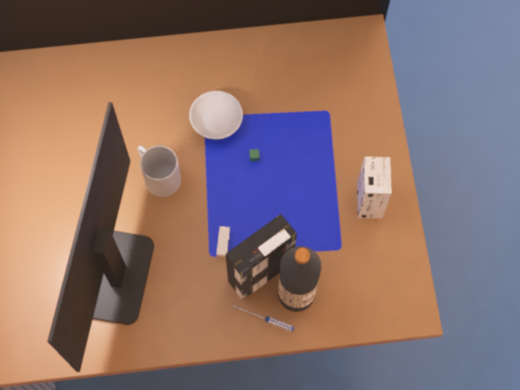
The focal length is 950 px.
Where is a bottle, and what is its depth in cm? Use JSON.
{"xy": [298, 278], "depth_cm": 200.4}
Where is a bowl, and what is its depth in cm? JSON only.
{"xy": [215, 114], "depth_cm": 241.1}
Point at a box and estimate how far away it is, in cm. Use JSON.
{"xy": [374, 187], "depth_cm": 216.3}
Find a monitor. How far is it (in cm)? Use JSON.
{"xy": [101, 254], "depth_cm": 200.0}
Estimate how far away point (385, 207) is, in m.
2.247
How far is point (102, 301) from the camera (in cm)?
223.2
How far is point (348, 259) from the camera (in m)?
2.282
